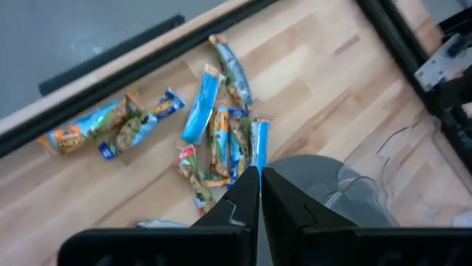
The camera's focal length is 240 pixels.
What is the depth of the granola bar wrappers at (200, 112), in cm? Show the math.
True span: about 12.6 cm
Opposite edges: (190, 144), (215, 68)
Span in the image = sqrt((215 - 190)^2 + (144 - 68)^2) = 80 px
Depth = focal length * true span / span in the image = 240 * 12.6 / 80 = 37.8 cm
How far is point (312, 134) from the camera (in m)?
0.434
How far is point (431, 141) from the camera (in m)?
0.518
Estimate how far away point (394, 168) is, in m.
0.478
